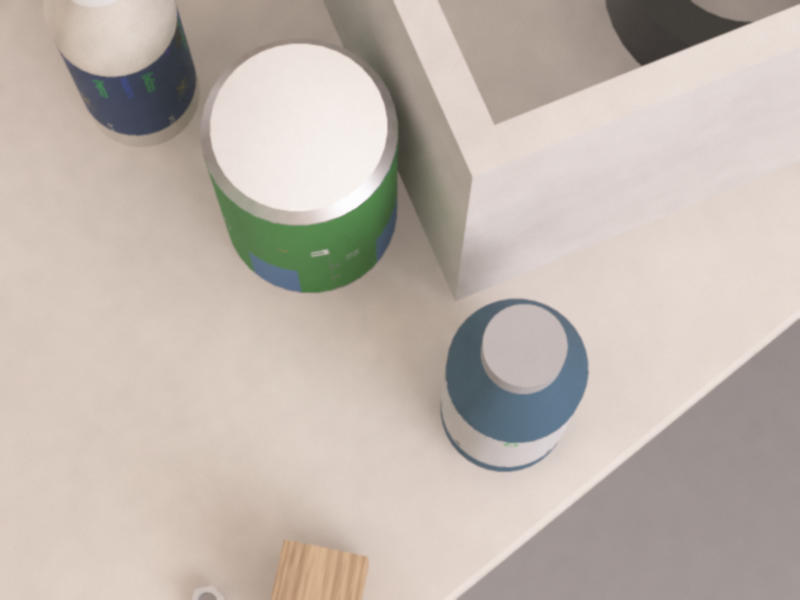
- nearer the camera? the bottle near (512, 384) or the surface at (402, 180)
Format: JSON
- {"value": "bottle near (512, 384)"}
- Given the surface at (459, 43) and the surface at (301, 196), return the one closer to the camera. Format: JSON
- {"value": "surface at (301, 196)"}
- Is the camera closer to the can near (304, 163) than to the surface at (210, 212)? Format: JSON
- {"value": true}
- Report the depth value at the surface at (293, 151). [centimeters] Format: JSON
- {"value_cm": 64.7}
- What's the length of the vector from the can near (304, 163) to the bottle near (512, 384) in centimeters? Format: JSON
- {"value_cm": 11.5}
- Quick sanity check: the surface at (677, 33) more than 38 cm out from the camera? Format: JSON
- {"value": true}
